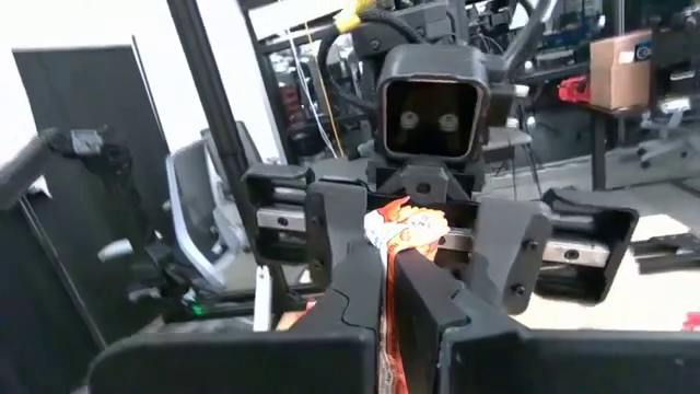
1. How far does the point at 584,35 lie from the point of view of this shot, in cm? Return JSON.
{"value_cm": 314.8}
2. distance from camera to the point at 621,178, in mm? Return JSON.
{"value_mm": 2848}
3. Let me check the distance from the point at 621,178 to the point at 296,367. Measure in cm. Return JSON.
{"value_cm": 354.4}
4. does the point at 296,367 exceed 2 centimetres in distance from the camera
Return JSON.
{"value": true}
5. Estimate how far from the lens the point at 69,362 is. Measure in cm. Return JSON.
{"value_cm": 180.2}
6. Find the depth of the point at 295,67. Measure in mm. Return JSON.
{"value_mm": 3509}
